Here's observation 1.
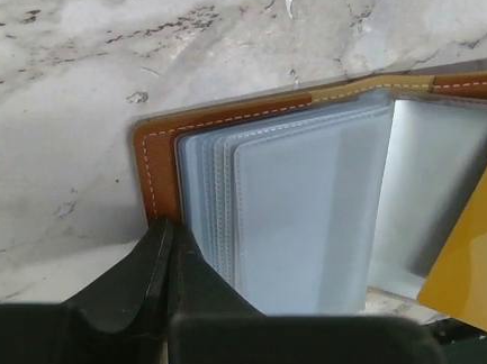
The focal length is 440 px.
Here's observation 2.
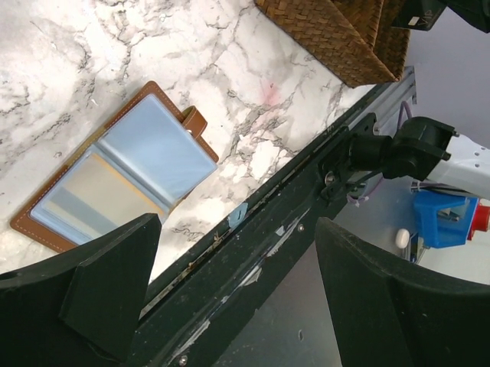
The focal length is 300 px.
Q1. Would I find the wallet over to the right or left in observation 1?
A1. Right

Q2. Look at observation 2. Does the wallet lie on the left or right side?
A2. Left

